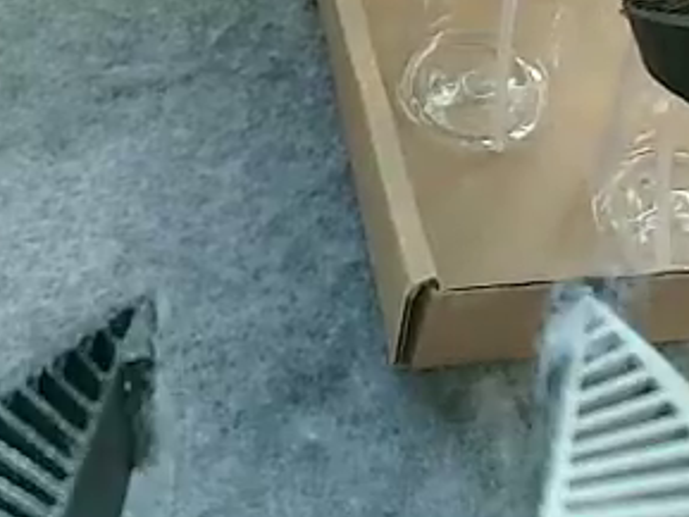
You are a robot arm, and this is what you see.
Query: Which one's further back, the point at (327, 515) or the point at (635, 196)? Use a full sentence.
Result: In this photo, of the point at (327, 515) and the point at (635, 196), the more distant one is the point at (635, 196).
